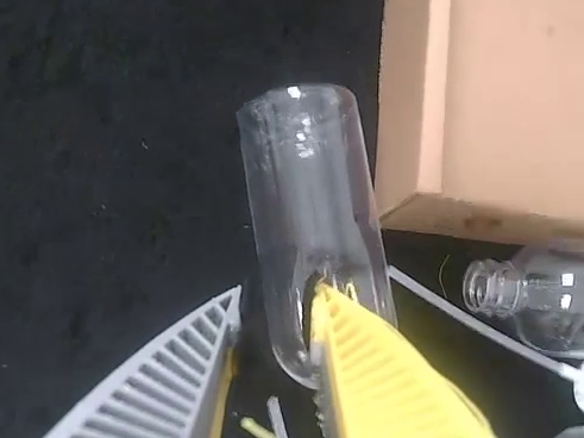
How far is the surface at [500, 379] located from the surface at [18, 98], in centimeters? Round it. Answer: 21 cm.
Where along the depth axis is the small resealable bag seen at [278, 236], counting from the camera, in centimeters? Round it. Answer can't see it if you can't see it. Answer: can't see it
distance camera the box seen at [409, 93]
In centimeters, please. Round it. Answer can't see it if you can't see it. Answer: 18 cm.
